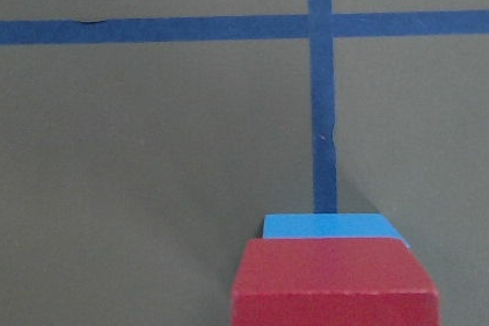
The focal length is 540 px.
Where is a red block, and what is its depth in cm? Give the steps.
Pixel: (316, 301)
Edges: (233, 301), (438, 301)
Apparent size = 438 - 233 = 205 px
Real size: about 5.5 cm
Distance = focal length * real size / apparent size = 540 * 5.5 / 205 = 14.5 cm
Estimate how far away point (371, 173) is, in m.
0.227
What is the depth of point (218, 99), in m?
0.226
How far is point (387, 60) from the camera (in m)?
0.227
